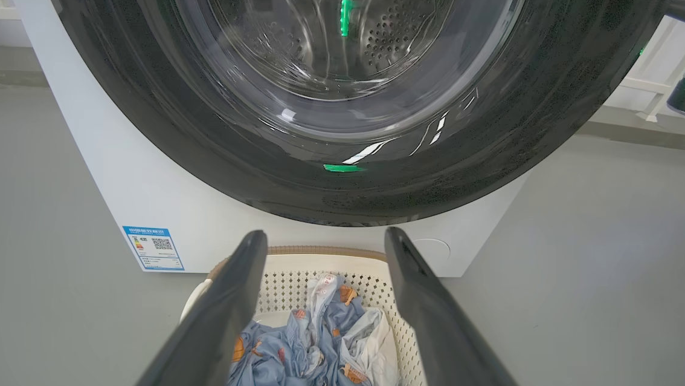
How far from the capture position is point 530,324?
518 mm

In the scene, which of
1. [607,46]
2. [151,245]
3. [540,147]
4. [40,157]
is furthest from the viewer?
[40,157]

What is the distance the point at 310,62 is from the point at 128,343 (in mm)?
455

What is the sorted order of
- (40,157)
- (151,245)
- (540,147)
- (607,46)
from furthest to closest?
1. (40,157)
2. (151,245)
3. (540,147)
4. (607,46)

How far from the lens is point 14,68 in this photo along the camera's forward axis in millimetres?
909

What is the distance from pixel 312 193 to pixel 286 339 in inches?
8.00

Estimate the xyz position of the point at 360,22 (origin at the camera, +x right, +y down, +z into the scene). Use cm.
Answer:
(1.9, -17.8, 30.6)

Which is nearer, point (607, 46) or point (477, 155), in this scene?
point (607, 46)

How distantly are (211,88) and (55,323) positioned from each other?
1.422ft

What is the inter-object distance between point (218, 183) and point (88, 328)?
319 millimetres

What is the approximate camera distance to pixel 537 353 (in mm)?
479

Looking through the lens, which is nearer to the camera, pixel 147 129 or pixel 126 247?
pixel 147 129

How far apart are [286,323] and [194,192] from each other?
231 mm

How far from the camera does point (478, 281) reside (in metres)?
0.576

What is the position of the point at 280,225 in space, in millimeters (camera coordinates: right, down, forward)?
(-89, 47, 426)

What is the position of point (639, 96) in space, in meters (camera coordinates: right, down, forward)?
(1.265, -0.410, 1.221)

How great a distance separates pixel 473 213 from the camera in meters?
0.441

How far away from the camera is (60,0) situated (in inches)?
8.18

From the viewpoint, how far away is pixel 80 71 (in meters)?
0.267

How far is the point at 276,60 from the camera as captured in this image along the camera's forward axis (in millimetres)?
315

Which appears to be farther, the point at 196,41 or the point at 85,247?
the point at 85,247

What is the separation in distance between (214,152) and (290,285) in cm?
23.2

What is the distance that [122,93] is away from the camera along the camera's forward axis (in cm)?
26.1
